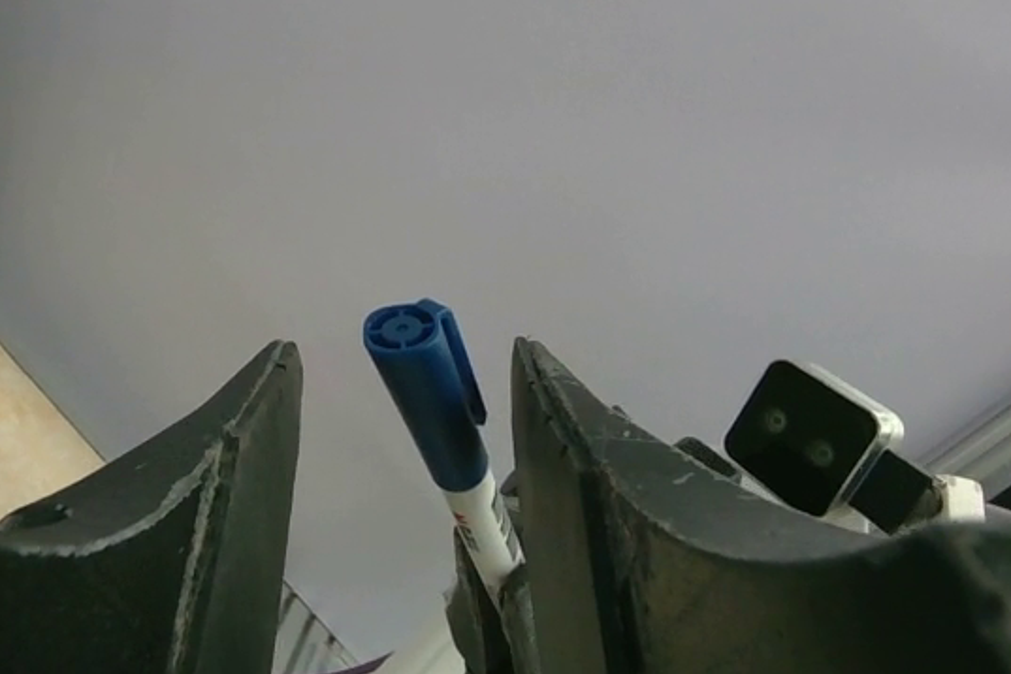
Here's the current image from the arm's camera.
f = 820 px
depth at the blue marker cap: 12.5 centimeters
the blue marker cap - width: 1.3 centimeters
